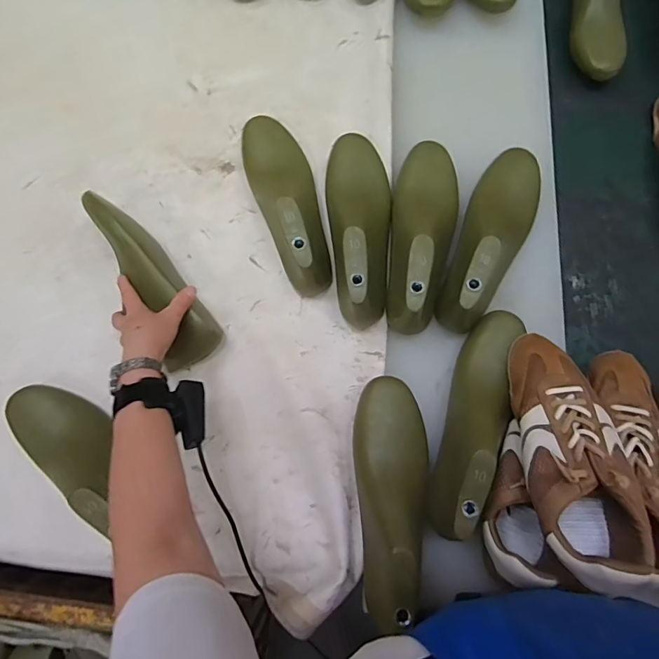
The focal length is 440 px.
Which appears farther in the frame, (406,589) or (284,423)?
(284,423)

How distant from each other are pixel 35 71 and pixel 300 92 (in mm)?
444

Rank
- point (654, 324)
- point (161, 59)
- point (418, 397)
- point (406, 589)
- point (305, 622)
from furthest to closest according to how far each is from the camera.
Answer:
point (161, 59)
point (654, 324)
point (418, 397)
point (305, 622)
point (406, 589)

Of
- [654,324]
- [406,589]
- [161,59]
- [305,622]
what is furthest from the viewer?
[161,59]

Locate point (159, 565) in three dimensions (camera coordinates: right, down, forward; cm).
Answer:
(-12.2, 16.9, 31.5)

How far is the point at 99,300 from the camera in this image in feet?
2.029

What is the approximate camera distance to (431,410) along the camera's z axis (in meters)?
0.555

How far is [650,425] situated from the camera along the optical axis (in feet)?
1.617

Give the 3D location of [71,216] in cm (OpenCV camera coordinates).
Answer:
(-38.7, -16.9, 65.8)

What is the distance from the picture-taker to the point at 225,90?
0.689 metres

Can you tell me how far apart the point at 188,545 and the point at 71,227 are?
20.54 inches

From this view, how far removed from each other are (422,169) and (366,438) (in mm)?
361

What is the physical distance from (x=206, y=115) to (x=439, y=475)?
2.026 ft

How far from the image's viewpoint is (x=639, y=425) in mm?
491

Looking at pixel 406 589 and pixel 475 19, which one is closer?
pixel 406 589

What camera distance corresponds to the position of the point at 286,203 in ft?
1.707

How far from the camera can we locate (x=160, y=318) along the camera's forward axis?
49.6cm

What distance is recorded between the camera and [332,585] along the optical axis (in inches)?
19.12

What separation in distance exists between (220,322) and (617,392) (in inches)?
19.53

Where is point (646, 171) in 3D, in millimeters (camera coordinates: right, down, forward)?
(481, -239, 665)

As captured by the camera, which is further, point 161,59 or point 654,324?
point 161,59

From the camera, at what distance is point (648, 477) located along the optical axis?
46.5 centimetres

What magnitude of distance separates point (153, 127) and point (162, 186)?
108 millimetres
